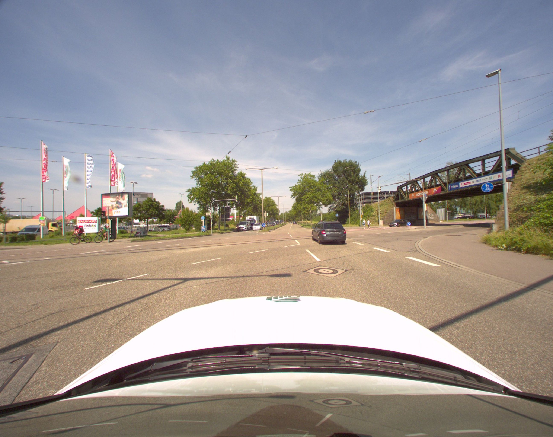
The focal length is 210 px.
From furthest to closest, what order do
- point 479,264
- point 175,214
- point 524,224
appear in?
point 175,214 > point 524,224 > point 479,264

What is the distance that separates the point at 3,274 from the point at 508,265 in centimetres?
1604

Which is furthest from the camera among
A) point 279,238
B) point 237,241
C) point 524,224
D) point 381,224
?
point 381,224

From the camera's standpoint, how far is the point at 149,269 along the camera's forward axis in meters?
6.87

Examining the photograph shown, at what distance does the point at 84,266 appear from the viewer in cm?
777

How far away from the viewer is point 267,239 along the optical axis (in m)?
17.3

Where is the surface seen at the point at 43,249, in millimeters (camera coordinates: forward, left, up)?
(15570, 17844, -2382)

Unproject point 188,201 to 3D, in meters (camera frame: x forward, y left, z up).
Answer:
(35.84, 15.88, 2.63)

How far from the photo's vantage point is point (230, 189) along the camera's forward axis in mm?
35743

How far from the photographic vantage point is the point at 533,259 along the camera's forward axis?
669 cm

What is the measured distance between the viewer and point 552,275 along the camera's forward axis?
507 centimetres

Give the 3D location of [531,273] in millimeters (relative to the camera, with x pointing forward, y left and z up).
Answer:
(5335, -6467, -1426)

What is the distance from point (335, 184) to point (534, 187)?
130 ft

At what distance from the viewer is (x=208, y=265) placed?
286 inches

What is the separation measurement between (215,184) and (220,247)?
25.9 metres

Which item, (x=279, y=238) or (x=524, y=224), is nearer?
(x=524, y=224)

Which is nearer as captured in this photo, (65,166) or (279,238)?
(279,238)

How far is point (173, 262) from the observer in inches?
315

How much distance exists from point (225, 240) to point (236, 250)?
815cm

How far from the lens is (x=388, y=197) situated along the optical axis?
4903 cm

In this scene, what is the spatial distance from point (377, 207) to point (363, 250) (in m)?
44.7

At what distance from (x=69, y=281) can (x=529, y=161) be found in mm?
31051

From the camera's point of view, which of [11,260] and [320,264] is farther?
[11,260]
